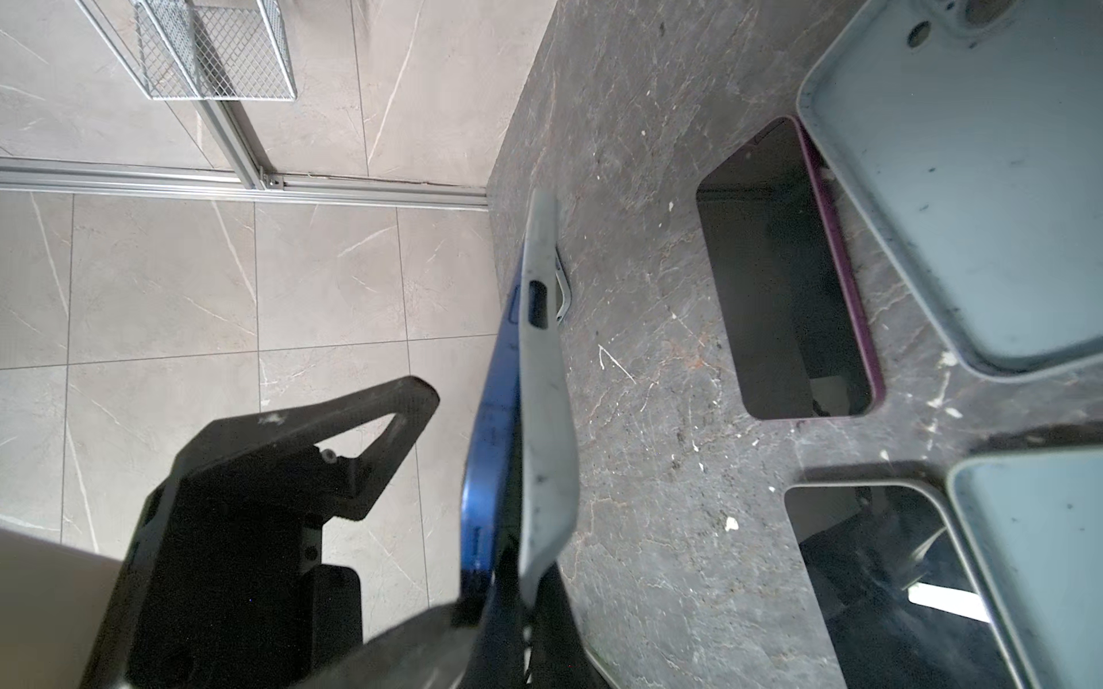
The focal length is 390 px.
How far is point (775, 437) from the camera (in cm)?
22.7
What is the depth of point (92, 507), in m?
0.579
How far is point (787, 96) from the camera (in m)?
0.207
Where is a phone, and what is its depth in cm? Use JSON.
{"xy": [787, 290], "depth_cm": 20.8}
